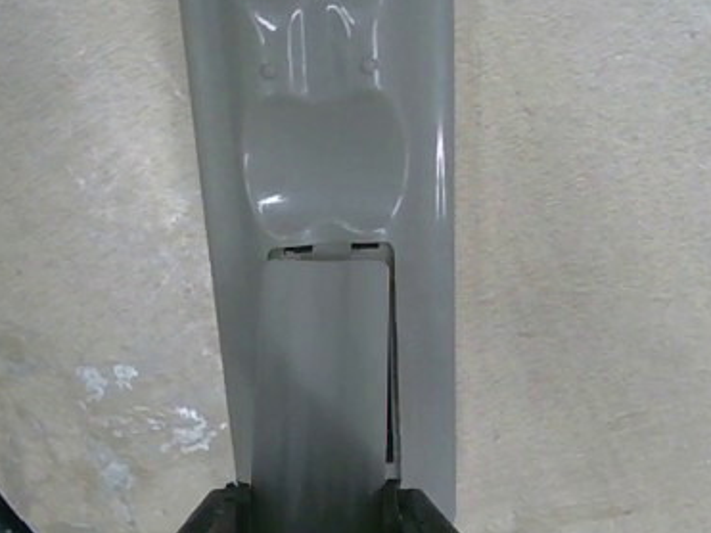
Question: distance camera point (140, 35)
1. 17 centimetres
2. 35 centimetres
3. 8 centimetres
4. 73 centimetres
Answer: 1

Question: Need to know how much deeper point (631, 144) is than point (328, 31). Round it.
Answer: 3 centimetres

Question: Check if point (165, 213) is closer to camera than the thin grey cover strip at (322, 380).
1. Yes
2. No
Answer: 2

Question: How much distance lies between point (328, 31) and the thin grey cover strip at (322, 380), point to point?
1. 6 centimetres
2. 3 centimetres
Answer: 1

